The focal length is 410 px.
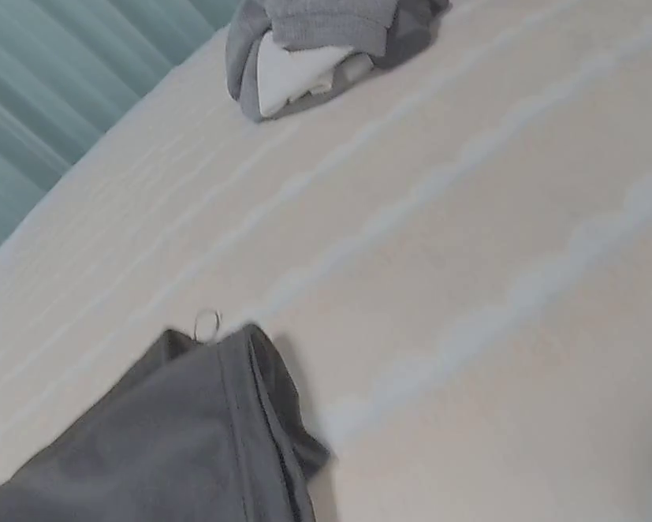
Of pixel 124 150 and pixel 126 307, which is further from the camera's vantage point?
pixel 124 150

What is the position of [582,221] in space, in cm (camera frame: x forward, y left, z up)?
(14.6, -9.3, 1.7)

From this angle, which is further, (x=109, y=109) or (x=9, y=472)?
(x=109, y=109)

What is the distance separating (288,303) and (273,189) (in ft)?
0.35

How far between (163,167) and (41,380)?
0.933 feet

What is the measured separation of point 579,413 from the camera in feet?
0.34

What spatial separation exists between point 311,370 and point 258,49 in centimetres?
32.5

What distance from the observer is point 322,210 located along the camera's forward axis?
0.752 ft

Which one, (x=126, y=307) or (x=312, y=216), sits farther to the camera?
(x=126, y=307)

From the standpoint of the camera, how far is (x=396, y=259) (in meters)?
0.18

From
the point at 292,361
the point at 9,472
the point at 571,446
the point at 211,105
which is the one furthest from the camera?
the point at 211,105

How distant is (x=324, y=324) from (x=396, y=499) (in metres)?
0.08

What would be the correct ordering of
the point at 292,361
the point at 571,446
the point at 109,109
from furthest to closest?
the point at 109,109
the point at 292,361
the point at 571,446

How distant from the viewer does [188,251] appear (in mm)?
283

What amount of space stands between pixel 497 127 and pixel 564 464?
0.16 metres

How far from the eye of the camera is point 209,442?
13.0 cm

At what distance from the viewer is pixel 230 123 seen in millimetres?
421

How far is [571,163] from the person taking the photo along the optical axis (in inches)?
6.49

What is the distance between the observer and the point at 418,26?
0.29 m

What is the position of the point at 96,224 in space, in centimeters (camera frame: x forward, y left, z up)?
(49.0, 29.7, 5.9)

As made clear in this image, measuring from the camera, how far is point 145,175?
0.49 meters

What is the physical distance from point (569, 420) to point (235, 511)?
103mm

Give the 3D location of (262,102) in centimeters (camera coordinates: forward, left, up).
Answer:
(33.9, 4.8, 13.3)
